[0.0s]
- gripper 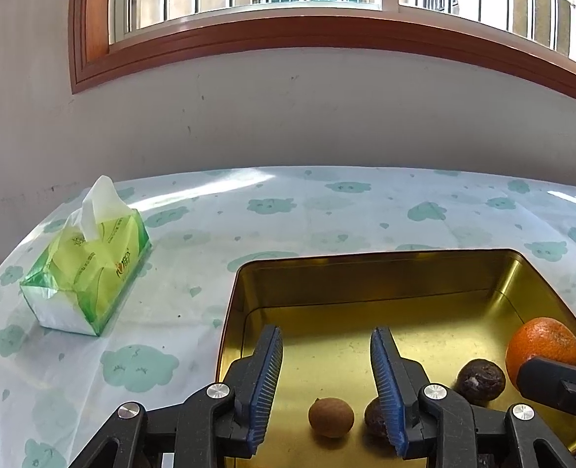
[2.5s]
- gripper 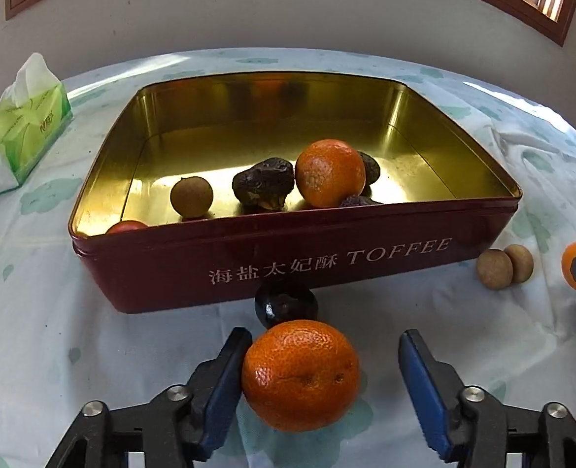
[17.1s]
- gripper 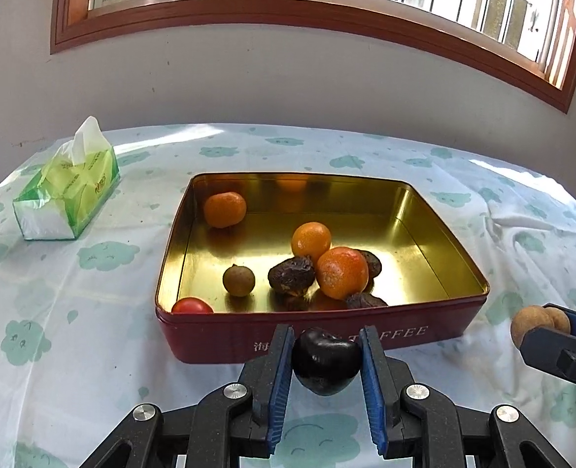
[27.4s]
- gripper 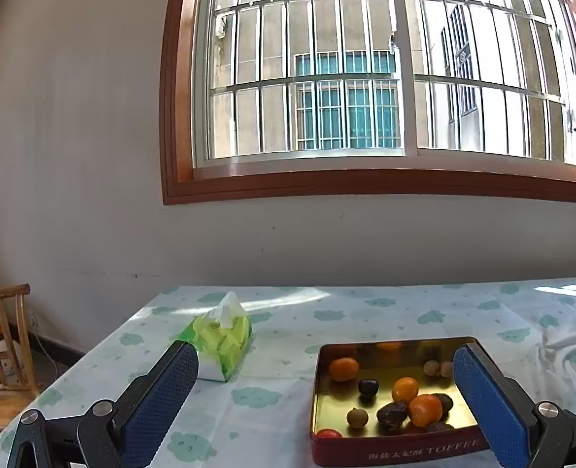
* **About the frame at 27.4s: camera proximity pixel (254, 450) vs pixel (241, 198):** pixel (254, 450)
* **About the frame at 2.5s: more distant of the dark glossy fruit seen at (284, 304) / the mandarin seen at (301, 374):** the dark glossy fruit
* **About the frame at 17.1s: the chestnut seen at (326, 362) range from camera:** 4 in
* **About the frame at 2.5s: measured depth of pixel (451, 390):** 3 in
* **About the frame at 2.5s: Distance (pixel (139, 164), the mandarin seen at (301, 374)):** 8 in
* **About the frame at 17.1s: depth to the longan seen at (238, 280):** 9 in
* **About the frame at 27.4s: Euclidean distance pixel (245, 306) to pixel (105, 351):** 13 in
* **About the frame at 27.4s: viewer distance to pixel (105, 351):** 19 in
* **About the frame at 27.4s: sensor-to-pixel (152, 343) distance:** 20 in
